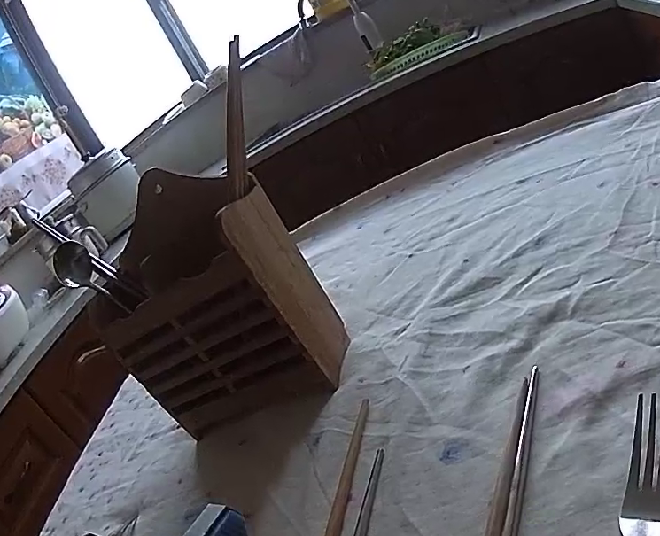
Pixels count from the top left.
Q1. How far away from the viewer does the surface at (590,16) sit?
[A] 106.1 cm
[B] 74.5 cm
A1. [A]

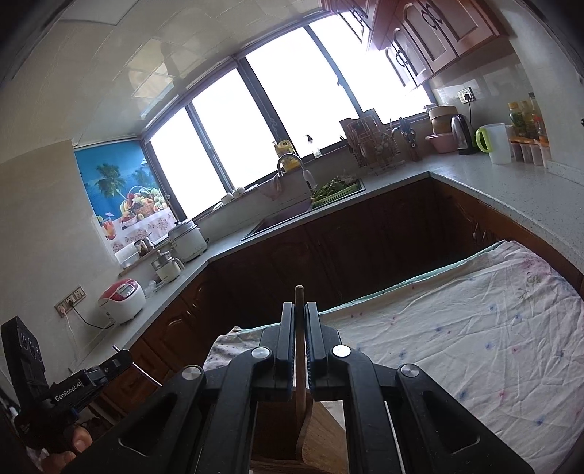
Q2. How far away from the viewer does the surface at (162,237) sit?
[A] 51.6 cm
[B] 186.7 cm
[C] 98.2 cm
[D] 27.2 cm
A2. [B]

